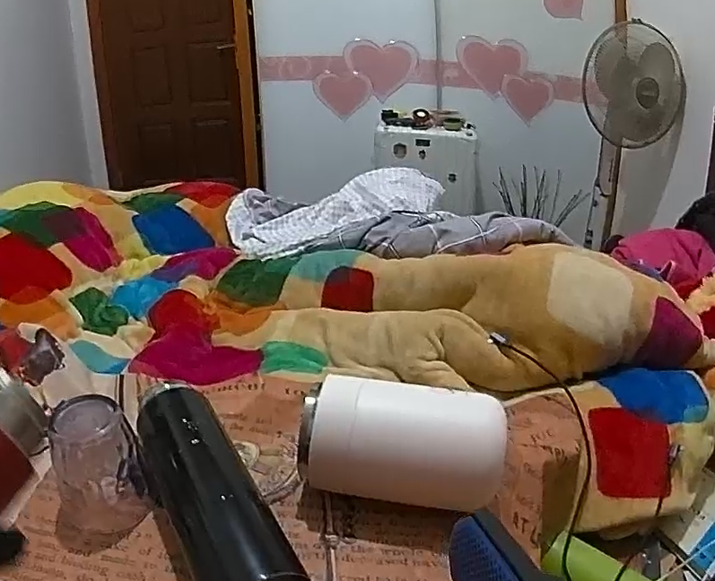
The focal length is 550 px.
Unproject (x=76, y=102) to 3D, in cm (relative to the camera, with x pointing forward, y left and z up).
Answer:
(259.0, 143.1, 106.2)

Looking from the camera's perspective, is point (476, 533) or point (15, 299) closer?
point (476, 533)

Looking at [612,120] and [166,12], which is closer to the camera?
[612,120]

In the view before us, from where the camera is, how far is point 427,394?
37.0cm

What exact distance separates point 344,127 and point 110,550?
2025 mm

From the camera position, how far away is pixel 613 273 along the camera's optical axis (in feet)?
2.35

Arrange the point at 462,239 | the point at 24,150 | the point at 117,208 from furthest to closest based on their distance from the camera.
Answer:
1. the point at 24,150
2. the point at 117,208
3. the point at 462,239

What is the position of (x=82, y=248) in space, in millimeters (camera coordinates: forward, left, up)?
(892, 478, 83)

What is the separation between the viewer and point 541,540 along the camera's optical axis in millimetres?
507

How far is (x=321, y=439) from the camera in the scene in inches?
13.94

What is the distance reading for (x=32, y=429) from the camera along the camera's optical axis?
0.603 feet

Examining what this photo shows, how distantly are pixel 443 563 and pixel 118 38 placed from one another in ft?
9.69

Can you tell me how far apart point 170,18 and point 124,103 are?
1.761 feet

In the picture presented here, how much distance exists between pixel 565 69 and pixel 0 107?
2.32m

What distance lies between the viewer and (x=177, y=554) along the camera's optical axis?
331 millimetres

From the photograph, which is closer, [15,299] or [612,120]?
[15,299]

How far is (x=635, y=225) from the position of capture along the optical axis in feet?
6.76

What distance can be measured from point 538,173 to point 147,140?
1.97 metres

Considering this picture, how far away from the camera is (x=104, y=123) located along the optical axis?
2708 millimetres

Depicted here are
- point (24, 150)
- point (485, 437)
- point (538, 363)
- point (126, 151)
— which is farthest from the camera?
point (126, 151)

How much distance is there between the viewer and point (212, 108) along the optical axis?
106.31 inches

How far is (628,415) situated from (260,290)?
0.57 meters

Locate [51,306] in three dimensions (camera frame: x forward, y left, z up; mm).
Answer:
(738, 452, -15)
